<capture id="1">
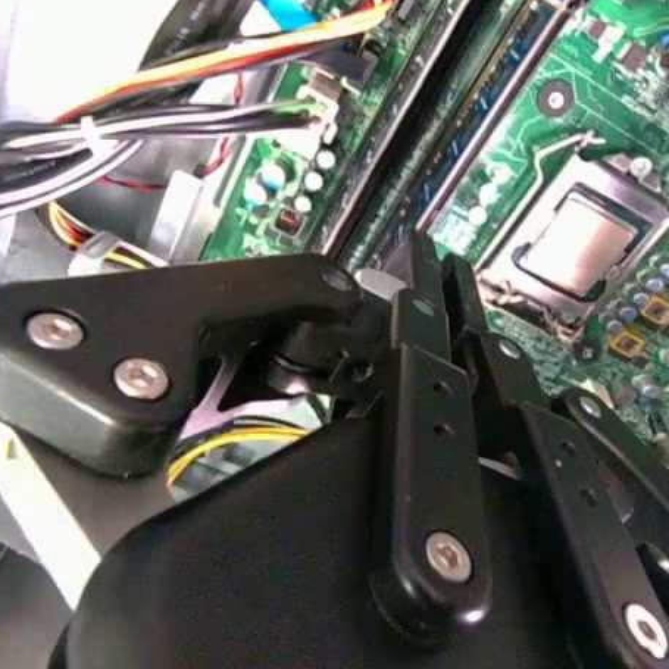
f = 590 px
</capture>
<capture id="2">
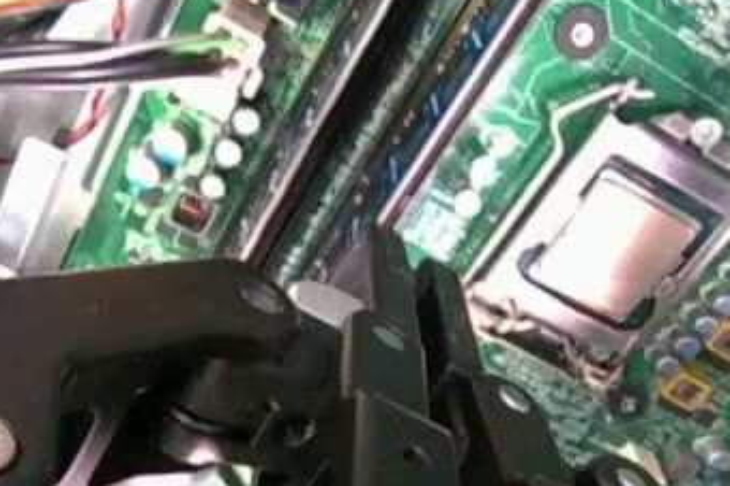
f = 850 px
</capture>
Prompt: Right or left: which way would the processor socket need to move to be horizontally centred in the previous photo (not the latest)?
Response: Left

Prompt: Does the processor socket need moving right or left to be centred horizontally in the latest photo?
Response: Left

